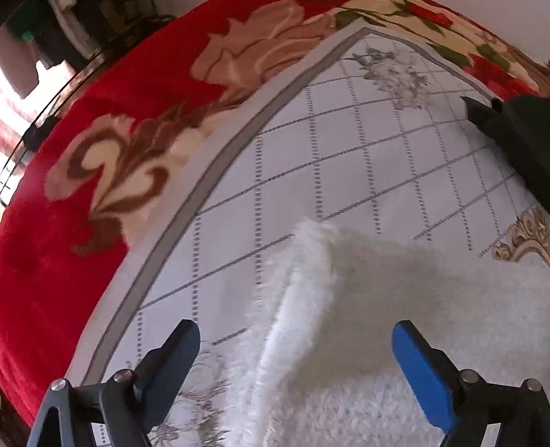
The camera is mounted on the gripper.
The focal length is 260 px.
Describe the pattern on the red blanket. Large flowers and leaves in tan and brown
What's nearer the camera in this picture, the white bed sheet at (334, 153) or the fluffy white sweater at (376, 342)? the fluffy white sweater
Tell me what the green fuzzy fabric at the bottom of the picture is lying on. The fuzzy fabric is white, not green; it's on a patterned sheet.
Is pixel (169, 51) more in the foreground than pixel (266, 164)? no
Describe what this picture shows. A fuzzy white fabric item lies on a pale sheet with a grey border, over a red floral blanket, with dark gripper fingers at the bottom edge.
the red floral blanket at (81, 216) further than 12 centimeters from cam yes
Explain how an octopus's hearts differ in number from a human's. An octopus has three hearts, while a human has just one.
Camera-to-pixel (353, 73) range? 31.2 centimeters
